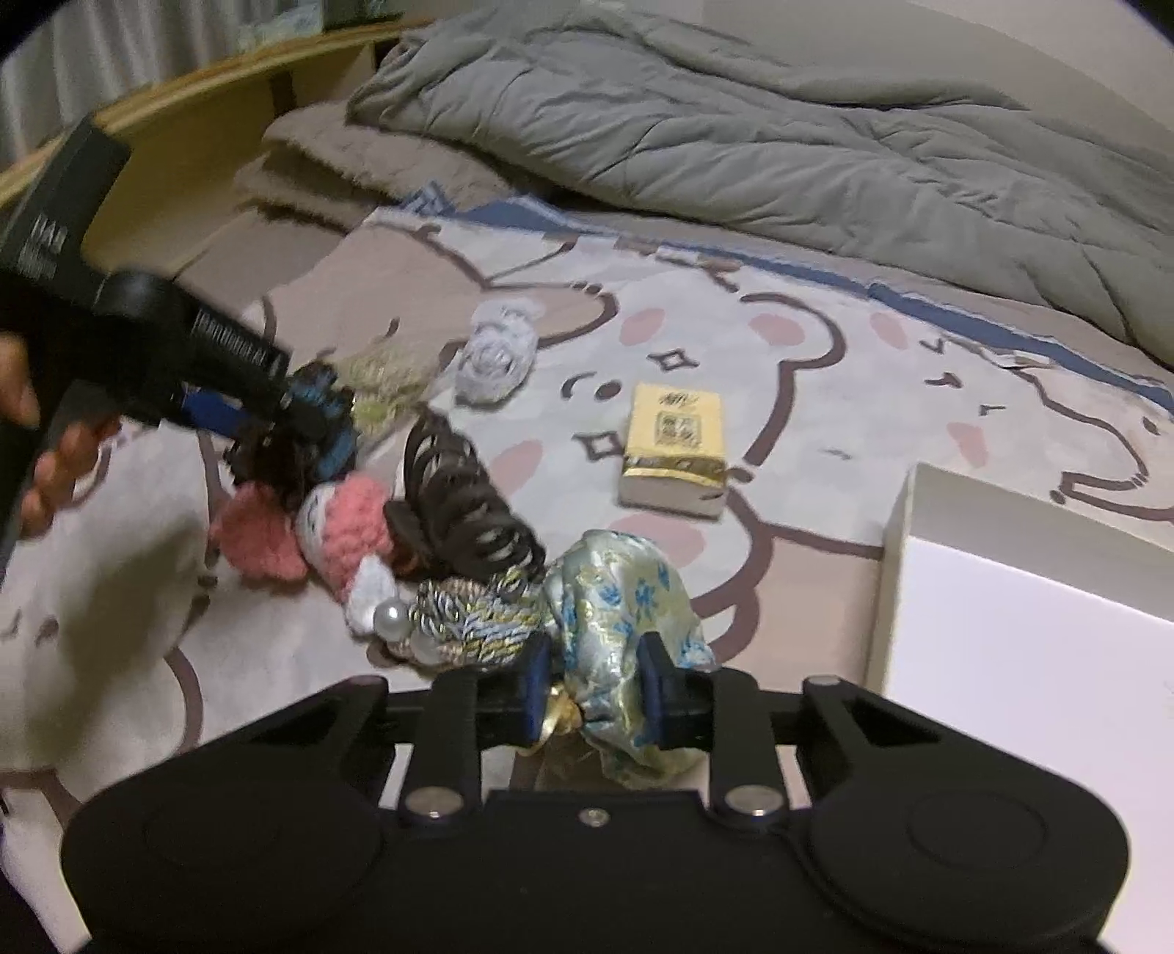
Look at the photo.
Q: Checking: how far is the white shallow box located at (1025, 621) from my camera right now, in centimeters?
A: 22
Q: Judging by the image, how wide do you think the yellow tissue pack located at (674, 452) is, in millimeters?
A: 51
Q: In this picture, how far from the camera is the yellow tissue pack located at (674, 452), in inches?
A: 11
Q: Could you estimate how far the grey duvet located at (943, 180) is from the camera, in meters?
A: 0.49
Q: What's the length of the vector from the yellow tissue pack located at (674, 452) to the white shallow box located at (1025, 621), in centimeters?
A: 21
